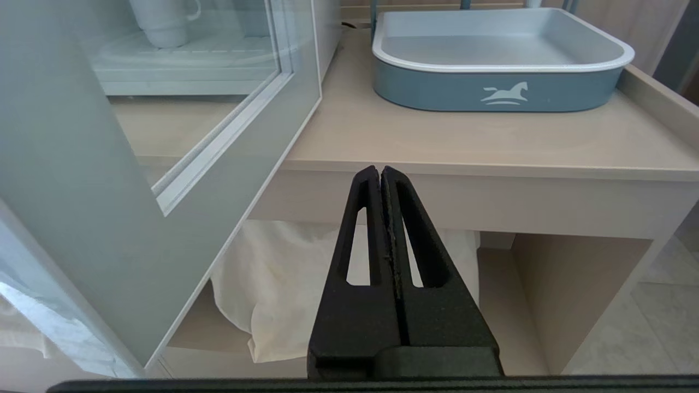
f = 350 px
(1) Tell me the distance between pixel (679, 265) and pixel (434, 129). Give it in cm.
Solution: approximately 150.5 cm
(2) Depth to pixel (652, 333), please. Give it in cm.
Solution: approximately 115.2 cm
(3) What depth does the camera see pixel (535, 36) at? Give it in cm.
Solution: approximately 69.9 cm
(4) How far off is pixel (679, 265) from whoever took this picture? Give it in cm.
Solution: approximately 134.6 cm
(5) Camera distance of pixel (280, 329)? Give it in cm.
Solution: approximately 71.9 cm
(6) What's the difference between how far pixel (263, 231) is and how far pixel (434, 129) is from the camera? Give it in cm.
Solution: approximately 19.0 cm
(7) Give me the range from the camera to pixel (348, 109). Give it in cm.
Solution: approximately 48.7 cm
